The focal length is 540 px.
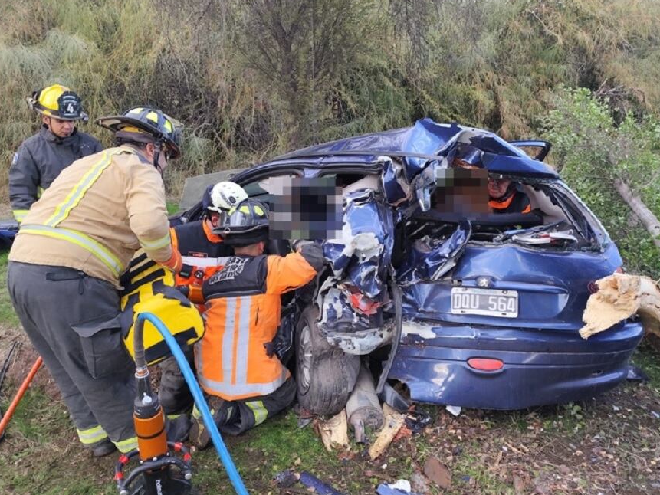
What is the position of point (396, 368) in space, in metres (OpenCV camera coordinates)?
(0.35, 0.64, 2.86)

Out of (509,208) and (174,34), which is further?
(174,34)

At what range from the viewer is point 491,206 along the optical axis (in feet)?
11.7

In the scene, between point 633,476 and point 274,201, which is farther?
point 274,201

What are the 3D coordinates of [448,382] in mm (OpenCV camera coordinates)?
(599, 687, 2748)

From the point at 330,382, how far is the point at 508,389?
3.05 feet

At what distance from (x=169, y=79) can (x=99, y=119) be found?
259 inches

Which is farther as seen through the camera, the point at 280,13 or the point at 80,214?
the point at 280,13

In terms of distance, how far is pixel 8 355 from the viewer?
373cm

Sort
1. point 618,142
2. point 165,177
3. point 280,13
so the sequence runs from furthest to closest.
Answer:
1. point 165,177
2. point 280,13
3. point 618,142

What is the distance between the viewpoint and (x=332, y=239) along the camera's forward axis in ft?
9.06

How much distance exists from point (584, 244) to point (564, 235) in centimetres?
15

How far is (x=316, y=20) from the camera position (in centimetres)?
629

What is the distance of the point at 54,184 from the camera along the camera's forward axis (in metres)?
2.63

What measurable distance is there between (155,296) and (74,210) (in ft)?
1.80

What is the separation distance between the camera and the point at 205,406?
2174 mm

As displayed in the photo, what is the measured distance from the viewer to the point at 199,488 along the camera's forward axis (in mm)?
2644

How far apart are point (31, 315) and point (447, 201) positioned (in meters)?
2.20

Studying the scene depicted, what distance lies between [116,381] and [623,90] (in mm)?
10049

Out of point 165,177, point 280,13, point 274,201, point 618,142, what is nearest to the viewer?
point 274,201

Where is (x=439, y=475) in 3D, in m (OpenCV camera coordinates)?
(0.54, 1.12, 2.67)

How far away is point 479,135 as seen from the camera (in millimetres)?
3043

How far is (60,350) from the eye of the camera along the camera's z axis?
8.40ft
